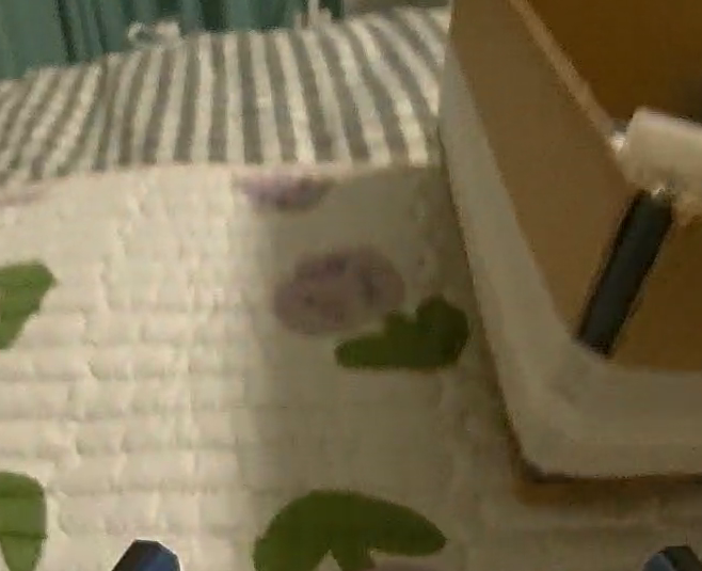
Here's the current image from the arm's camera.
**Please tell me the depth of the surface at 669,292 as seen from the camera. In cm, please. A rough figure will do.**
11 cm

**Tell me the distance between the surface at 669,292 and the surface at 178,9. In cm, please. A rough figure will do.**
212 cm

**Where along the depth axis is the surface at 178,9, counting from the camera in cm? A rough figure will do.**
193 cm

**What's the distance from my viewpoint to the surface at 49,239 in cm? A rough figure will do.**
26 cm

